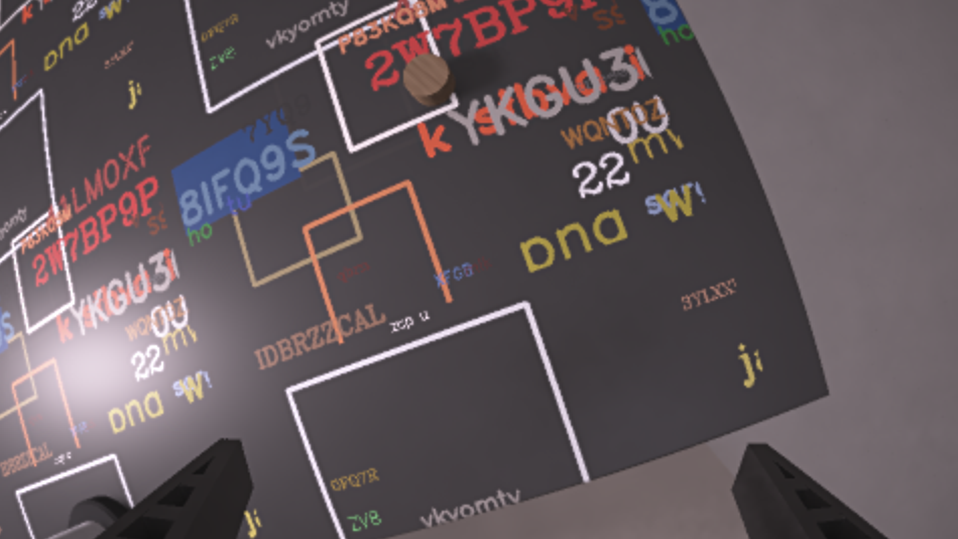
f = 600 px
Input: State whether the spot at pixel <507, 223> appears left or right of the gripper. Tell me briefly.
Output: Hmm, right.
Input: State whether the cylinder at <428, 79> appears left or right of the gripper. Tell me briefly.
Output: Hmm, left.
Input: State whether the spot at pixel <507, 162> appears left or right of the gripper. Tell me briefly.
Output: Hmm, right.
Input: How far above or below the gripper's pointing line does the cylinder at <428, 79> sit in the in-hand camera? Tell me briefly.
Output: Around 44 millimetres up, I think.
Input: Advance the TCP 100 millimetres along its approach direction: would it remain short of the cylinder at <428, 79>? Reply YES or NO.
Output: YES
